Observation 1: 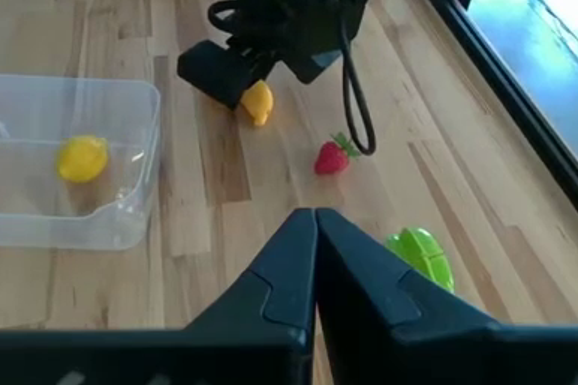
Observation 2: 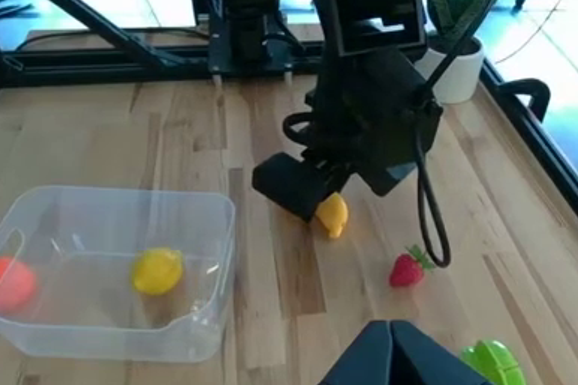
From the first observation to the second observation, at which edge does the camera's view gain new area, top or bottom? top
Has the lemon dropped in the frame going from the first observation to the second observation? yes
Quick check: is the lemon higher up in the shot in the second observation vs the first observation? no
